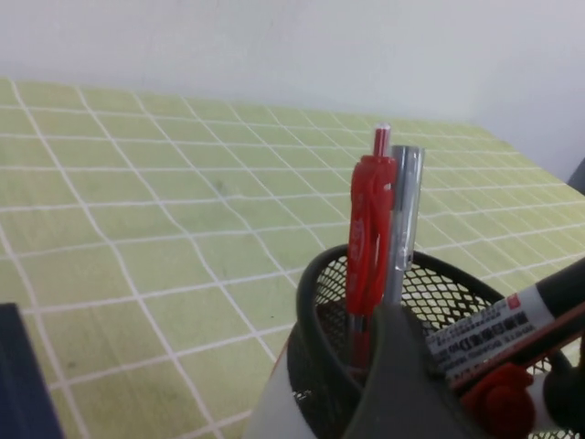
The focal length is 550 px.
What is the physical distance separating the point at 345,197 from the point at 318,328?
12.72 inches

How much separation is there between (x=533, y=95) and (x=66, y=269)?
2.637ft

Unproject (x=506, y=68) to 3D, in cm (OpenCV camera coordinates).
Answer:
(30.8, -22.4, 78.4)

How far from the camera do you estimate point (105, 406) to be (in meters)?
0.222

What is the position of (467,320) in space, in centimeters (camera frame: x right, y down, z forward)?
(6.0, 3.1, 18.5)

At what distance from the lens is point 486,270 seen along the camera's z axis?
1.454 ft

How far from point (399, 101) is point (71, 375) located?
57.2 centimetres

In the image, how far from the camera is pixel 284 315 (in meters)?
0.308

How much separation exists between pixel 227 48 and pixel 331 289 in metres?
0.392

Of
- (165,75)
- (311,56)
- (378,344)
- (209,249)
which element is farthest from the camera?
(311,56)

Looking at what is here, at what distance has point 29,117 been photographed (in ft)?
1.288

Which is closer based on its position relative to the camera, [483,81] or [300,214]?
[300,214]

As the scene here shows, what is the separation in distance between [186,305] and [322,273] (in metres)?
0.134

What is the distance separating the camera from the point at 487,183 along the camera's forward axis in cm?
62.6

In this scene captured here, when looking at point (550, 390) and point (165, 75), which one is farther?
point (165, 75)

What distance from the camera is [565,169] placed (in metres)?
1.122

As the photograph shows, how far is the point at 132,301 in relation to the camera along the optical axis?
0.909ft

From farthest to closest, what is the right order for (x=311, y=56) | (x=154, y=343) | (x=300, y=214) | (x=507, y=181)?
(x=507, y=181)
(x=311, y=56)
(x=300, y=214)
(x=154, y=343)

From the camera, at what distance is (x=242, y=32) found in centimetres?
51.6

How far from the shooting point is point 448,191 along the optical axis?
560 mm

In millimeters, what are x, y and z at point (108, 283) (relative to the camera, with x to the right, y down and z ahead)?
(-90, 28, 282)

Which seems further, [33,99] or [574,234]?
[574,234]

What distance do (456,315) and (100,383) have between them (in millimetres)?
145
